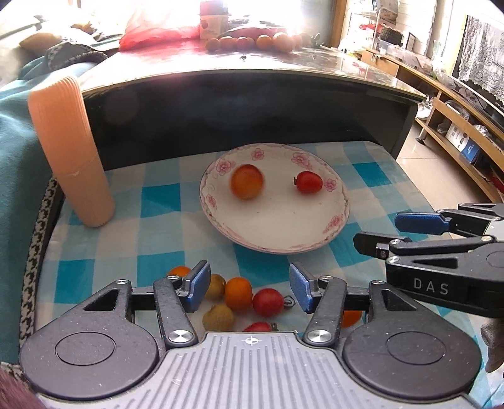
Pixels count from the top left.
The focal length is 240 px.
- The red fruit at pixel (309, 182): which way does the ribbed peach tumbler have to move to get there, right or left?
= right
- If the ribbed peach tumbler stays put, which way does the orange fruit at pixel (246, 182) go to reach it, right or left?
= left
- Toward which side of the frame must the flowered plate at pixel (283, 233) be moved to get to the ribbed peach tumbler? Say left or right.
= left
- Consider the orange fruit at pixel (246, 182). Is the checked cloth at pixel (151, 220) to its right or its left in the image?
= left
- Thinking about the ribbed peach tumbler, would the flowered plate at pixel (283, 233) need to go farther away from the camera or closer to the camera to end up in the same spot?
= closer
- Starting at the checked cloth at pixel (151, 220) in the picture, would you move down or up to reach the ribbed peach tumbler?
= up
